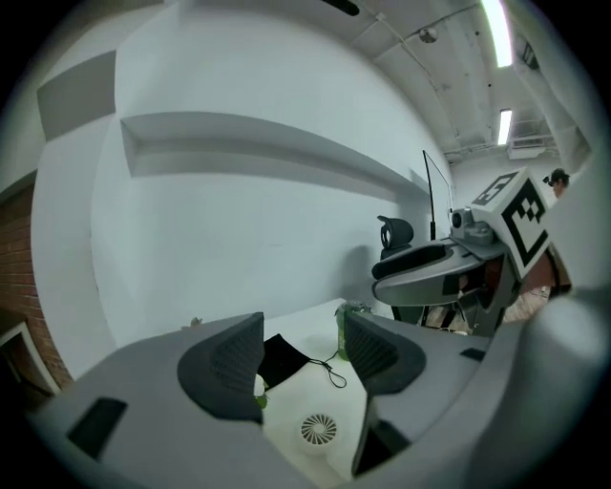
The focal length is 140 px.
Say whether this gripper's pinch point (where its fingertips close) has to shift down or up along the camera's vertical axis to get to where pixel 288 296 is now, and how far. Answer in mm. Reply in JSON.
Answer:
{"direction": "down", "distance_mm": 190}

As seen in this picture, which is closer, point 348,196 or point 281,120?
point 281,120

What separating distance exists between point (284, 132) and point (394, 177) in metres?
0.845

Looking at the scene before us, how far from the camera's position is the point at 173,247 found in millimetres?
402

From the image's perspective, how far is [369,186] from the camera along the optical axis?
89.9cm

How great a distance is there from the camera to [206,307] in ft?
1.499

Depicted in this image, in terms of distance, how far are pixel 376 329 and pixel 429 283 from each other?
0.232 feet

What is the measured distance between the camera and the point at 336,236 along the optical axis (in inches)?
29.67

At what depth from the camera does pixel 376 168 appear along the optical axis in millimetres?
786

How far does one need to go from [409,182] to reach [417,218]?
59.0 centimetres

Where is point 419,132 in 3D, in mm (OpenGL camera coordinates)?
(1508, 1453, -1309)

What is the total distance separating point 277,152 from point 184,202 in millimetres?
433

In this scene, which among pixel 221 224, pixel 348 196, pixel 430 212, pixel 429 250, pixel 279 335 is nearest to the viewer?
pixel 429 250

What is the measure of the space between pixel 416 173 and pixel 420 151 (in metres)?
0.525

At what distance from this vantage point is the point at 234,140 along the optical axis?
1.580 ft

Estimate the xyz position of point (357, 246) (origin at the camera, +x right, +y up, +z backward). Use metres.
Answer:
(0.319, -0.025, -0.840)

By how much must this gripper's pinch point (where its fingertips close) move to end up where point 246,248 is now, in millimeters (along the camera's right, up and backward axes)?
(-231, 30, -425)

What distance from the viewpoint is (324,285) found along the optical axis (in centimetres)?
72.1

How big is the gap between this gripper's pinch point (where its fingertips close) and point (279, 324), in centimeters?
46.1

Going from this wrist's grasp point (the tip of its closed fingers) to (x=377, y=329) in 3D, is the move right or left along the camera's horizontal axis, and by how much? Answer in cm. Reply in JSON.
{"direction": "right", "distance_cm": 2.8}

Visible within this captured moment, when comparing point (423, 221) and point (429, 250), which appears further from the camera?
point (423, 221)

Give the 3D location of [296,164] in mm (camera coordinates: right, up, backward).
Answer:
(-38, 366, -627)

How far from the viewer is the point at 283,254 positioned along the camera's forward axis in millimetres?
610

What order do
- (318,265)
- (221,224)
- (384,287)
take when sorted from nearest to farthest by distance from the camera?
1. (384,287)
2. (221,224)
3. (318,265)

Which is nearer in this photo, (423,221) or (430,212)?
(423,221)

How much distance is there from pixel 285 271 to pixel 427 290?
1.840ft

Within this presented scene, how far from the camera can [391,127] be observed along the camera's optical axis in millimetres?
851
